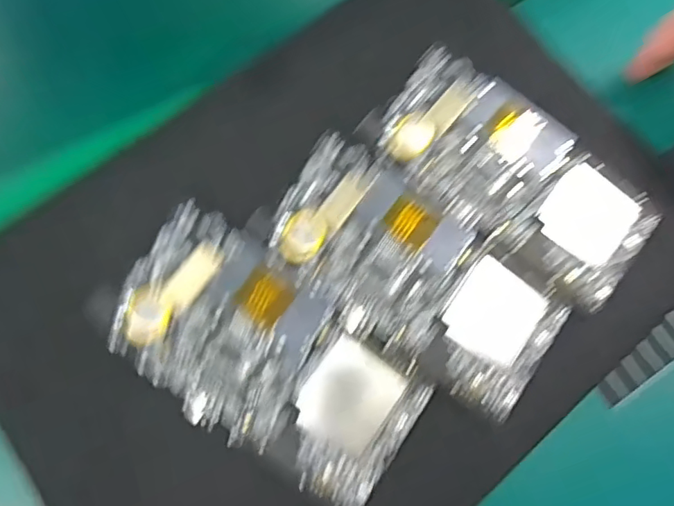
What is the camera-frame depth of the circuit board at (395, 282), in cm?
27.7
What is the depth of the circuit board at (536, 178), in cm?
29.5
